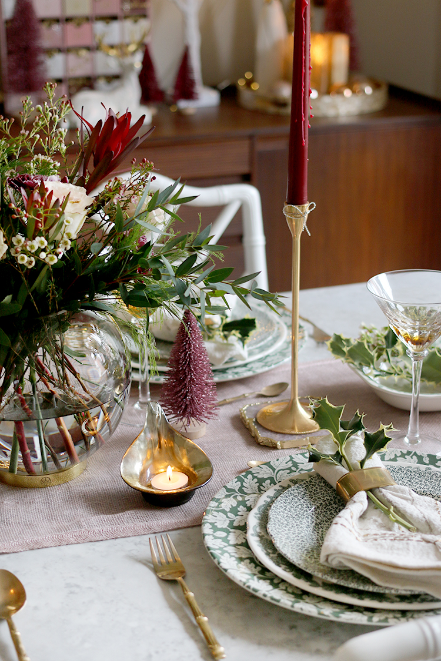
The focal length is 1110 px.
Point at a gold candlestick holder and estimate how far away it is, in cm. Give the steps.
Position in the image: (292, 408)
Edge pixels: (298, 206), (298, 444)
Size in the image = 444 − 206 = 238 px
True size ≈ 25.0 cm
Distance from the camera = focal length × true size / size in the image = 1110 × 25.0 / 238 = 116.6 cm
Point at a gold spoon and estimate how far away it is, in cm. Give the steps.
Position in the image: (259, 392)
Edge pixels: (216, 403), (287, 385)
Size in the image = √((287 − 216)² + (403 − 385)²) = 73 px
True size ≈ 8.2 cm
Distance from the camera = focal length × true size / size in the image = 1110 × 8.2 / 73 = 124.7 cm
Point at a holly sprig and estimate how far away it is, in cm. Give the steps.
Position in the image: (341, 438)
Edge pixels: (320, 400), (413, 530)
Size in the image = √((413 − 320)² + (530 − 400)²) = 160 px
True size ≈ 14.7 cm
Distance from the camera = focal length × true size / size in the image = 1110 × 14.7 / 160 = 102.0 cm
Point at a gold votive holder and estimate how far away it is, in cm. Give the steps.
Position in the image: (162, 456)
Edge pixels: (146, 405), (187, 500)
Size in the image = √((187 − 146)² + (500 − 405)²) = 103 px
True size ≈ 10.0 cm
Distance from the camera = focal length × true size / size in the image = 1110 × 10.0 / 103 = 107.8 cm
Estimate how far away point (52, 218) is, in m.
0.942
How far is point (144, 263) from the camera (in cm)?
99.4
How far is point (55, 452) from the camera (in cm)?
105.4
